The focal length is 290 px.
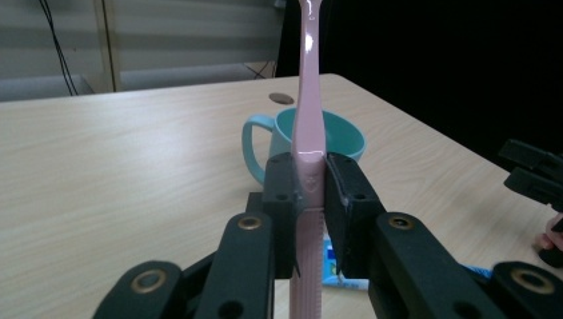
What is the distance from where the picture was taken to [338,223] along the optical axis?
3.20 inches

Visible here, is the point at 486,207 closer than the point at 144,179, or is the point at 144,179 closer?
the point at 144,179

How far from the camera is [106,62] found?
1.271m

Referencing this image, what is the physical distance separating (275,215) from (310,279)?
38 millimetres

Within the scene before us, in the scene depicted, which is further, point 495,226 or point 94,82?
point 94,82

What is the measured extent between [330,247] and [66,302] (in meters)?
0.211

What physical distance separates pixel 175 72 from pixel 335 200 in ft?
6.728

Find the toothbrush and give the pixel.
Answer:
(308,99)

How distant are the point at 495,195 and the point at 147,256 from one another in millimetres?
479

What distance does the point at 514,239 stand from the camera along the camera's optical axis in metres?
0.362

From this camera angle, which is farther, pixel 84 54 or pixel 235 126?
pixel 84 54

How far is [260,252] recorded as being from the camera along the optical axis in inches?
2.39

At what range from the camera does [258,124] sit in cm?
27.6

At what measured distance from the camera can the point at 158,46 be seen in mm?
1388

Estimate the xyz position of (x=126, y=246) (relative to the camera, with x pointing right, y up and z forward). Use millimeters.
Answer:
(-131, -73, 243)

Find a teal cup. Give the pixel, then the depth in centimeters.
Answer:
[346, 135], 29.4 centimeters

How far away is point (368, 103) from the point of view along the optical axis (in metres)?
0.619

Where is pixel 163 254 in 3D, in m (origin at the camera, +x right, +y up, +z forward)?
(-0.100, -0.080, 0.245)

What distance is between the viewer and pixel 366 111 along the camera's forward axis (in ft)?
1.908
